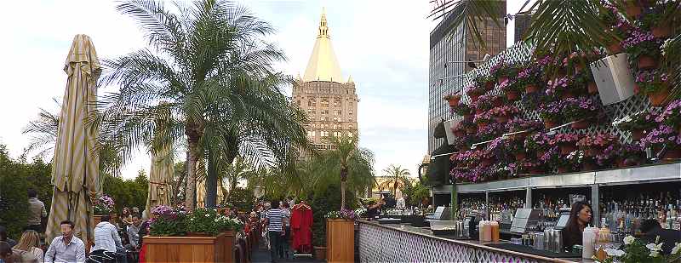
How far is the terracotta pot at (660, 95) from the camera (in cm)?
821.9
